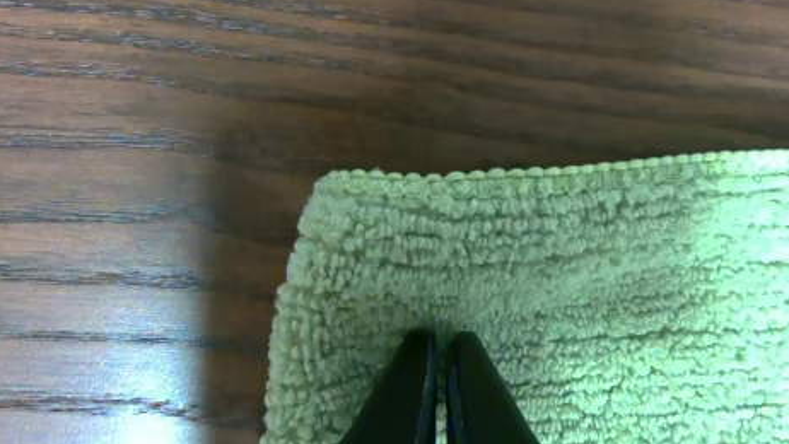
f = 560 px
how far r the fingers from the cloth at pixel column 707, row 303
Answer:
approx. 5.1 centimeters
